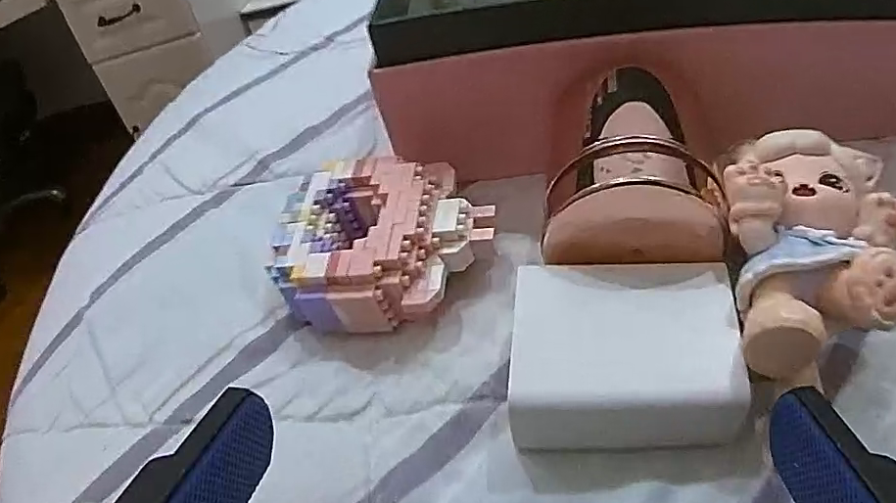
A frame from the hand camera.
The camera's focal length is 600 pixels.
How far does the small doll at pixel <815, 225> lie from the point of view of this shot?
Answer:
13 centimeters
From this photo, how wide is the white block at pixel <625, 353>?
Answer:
5 centimeters
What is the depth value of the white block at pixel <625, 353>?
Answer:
11 centimeters
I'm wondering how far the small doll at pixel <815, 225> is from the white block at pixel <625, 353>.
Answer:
6 centimeters
